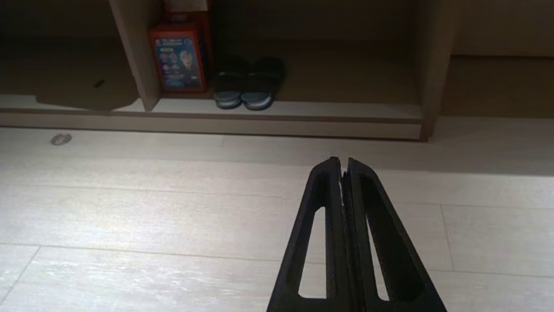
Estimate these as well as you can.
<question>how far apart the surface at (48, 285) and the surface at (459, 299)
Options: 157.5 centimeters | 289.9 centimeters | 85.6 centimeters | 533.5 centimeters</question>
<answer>85.6 centimeters</answer>
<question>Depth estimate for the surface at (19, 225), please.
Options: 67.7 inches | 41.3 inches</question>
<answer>41.3 inches</answer>
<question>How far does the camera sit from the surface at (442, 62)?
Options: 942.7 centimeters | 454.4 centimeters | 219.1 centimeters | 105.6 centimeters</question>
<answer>105.6 centimeters</answer>
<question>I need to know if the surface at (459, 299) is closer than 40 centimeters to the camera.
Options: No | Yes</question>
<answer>No</answer>
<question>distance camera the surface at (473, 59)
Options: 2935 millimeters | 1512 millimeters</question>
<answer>1512 millimeters</answer>
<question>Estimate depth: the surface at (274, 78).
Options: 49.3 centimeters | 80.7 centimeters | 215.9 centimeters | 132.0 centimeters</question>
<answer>132.0 centimeters</answer>
